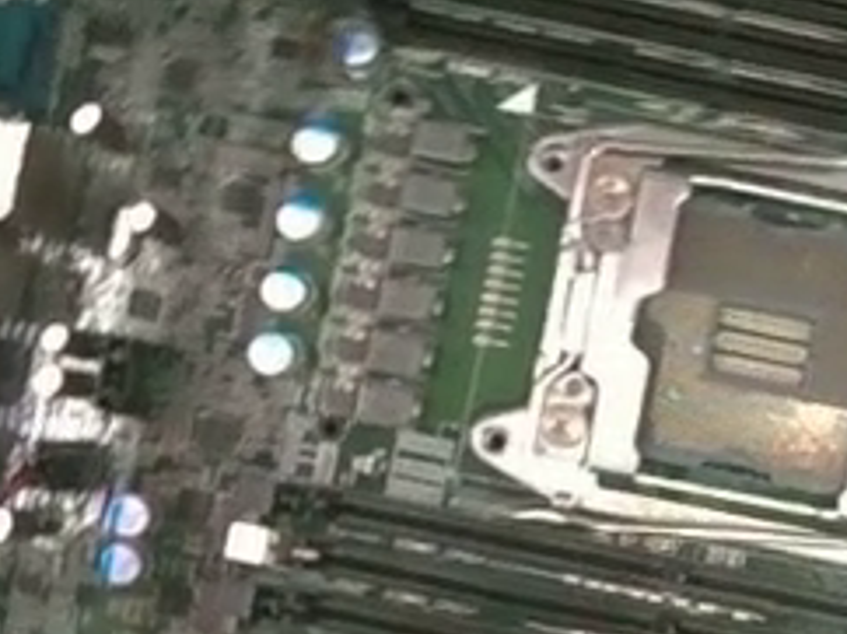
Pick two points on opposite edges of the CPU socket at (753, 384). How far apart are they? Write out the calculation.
Real size ≈ 7.6 cm
Edges: (722, 536), (801, 155)
Apparent size = √((801 − 722)² + (536 − 155)²) = 389 px
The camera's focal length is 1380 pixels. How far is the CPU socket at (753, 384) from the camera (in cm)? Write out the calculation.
Distance from the camera = focal length × real size ÷ apparent size = 1380 × 7.6 ÷ 389 = 27.0 cm
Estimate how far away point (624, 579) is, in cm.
26.8
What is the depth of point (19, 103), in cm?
26.8
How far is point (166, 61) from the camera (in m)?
0.27
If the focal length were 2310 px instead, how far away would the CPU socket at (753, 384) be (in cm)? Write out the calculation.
Distance from the camera = focal length × real size ÷ apparent size = 2310 × 7.6 ÷ 389 = 45.1 cm
